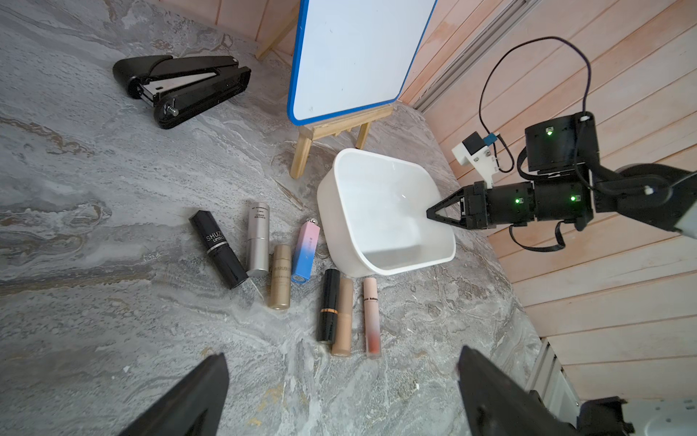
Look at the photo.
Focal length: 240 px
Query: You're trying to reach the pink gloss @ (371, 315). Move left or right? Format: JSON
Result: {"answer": "right"}
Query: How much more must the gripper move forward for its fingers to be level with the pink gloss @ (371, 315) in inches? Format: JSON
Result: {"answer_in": 7}
